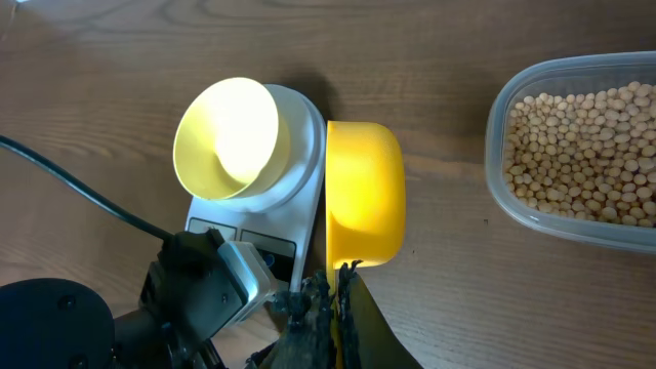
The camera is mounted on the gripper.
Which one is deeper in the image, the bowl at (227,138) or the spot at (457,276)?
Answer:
The bowl at (227,138).
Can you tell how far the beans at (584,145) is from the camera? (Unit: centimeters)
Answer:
22.7 cm.
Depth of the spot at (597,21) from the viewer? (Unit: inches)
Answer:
11.2 in.
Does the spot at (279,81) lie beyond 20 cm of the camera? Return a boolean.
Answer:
True
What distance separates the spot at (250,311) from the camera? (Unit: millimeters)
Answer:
208 mm.
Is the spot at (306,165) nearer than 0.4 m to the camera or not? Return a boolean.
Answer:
True
